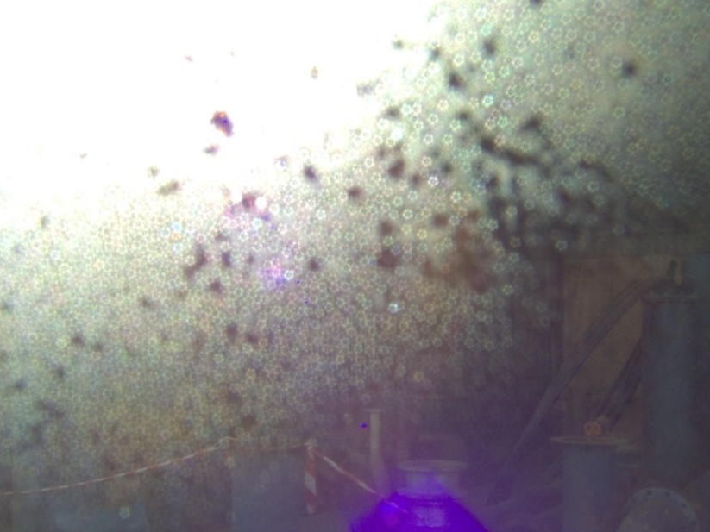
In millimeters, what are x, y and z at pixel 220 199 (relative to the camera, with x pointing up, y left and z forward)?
(1332, 2859, 17934)

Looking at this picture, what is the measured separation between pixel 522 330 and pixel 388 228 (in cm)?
373

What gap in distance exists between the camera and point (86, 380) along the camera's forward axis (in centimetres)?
663

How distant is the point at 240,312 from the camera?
16338 millimetres

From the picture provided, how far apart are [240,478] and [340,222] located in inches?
431

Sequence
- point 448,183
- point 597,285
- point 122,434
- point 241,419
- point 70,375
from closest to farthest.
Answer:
point 70,375, point 122,434, point 241,419, point 597,285, point 448,183

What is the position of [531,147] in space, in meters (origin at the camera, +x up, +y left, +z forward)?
(1.72, -2.66, 13.16)

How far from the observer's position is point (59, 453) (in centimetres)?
672

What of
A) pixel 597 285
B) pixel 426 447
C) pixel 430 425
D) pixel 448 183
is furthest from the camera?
pixel 448 183

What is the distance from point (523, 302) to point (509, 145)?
6.41 m

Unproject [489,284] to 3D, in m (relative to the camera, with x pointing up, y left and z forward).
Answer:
(-0.40, -3.05, 19.51)

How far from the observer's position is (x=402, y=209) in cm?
1750

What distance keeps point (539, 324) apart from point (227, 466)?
1280 centimetres

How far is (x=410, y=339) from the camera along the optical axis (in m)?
20.4

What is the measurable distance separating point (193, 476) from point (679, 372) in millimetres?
3756

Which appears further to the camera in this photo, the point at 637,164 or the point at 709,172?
the point at 637,164

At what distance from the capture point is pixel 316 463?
27.1 ft

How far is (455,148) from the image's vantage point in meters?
13.9

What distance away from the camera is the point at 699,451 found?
6.17 m

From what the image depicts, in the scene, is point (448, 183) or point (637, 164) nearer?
point (637, 164)

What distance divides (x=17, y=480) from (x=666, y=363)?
4.87 meters

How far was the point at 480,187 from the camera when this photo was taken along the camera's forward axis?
15942 mm

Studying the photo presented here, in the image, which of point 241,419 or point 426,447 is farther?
point 426,447
